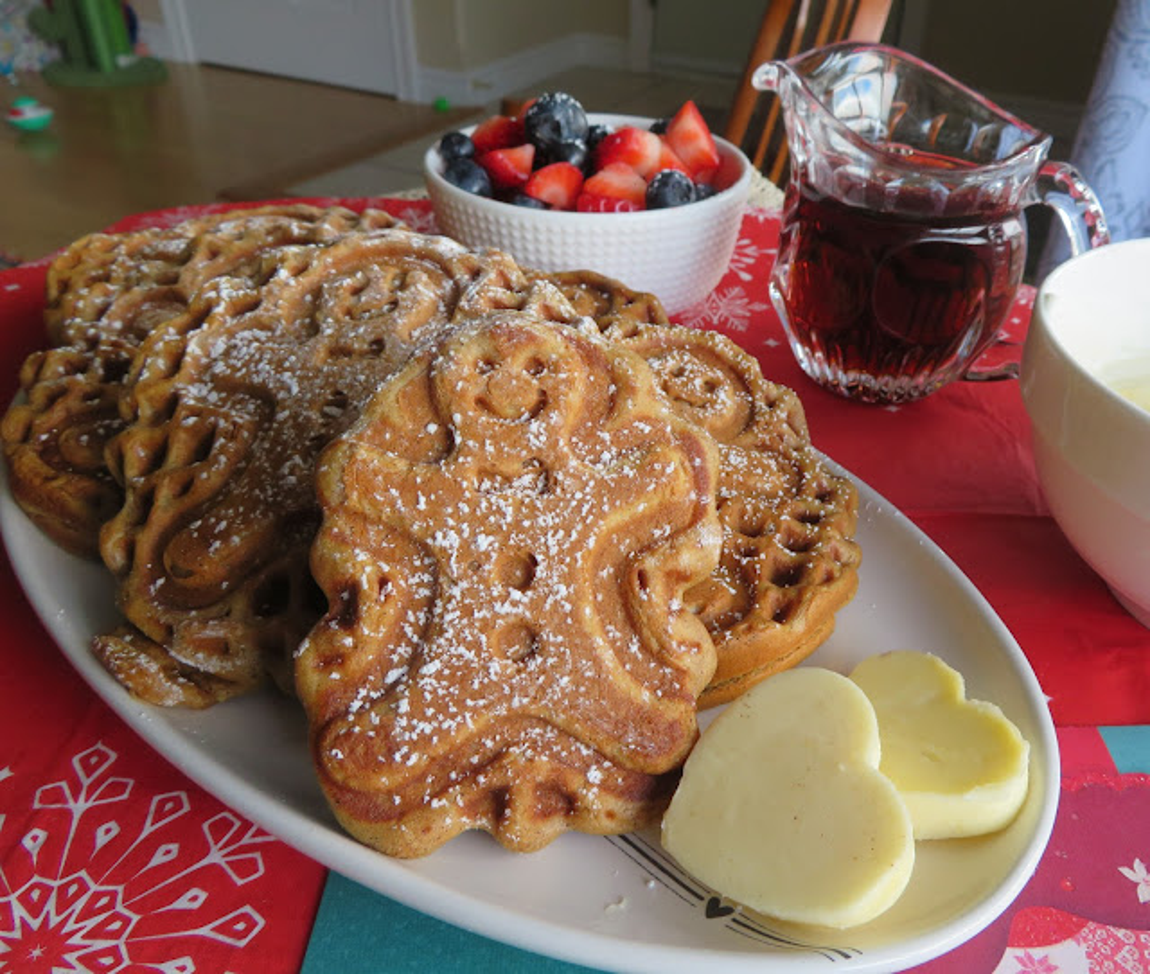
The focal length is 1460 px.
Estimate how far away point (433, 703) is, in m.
0.327
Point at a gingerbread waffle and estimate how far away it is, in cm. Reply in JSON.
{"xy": [507, 592], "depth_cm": 33.2}
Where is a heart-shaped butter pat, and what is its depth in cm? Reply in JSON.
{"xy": [795, 804], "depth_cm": 32.0}
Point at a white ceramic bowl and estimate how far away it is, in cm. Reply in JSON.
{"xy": [608, 239], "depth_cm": 48.9}
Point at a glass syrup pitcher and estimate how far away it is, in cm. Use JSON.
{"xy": [904, 220], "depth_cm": 43.7}
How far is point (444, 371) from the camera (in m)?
0.340
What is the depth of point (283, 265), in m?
0.408
